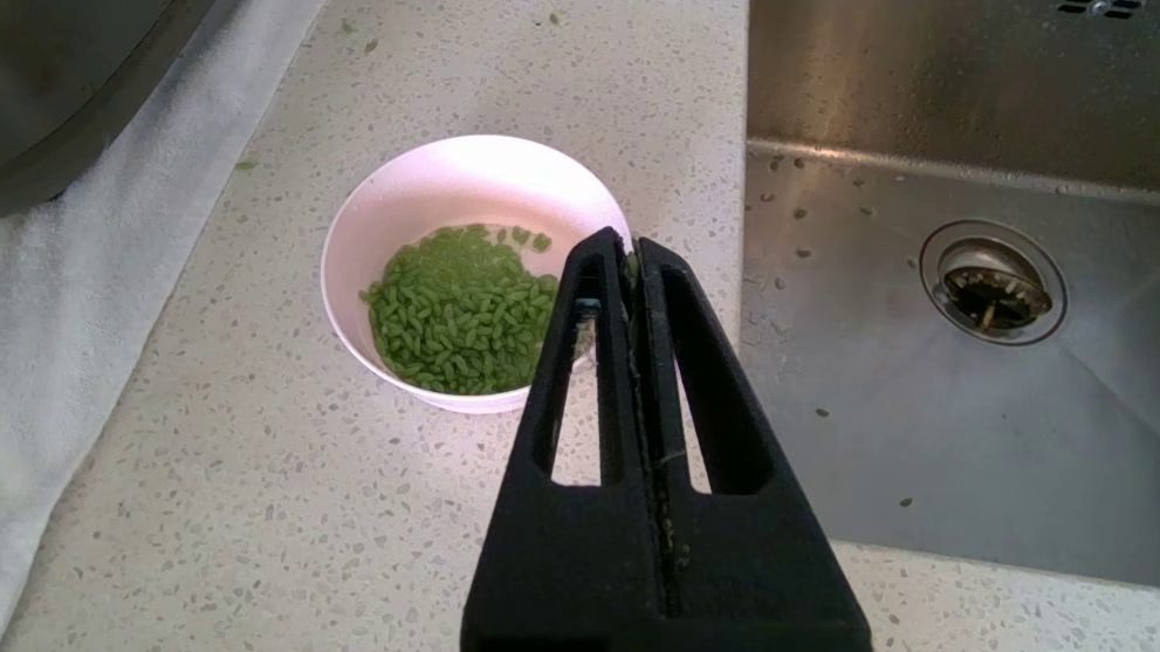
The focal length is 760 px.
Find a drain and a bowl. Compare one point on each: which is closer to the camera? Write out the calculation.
Drain: pixel (992, 281), depth ≈ 54.8 cm
Bowl: pixel (472, 178), depth ≈ 30.8 cm
Depths: 30.8 < 54.8
Closer: bowl
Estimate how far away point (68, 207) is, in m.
0.332
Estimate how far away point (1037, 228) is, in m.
0.573
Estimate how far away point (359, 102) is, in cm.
37.2
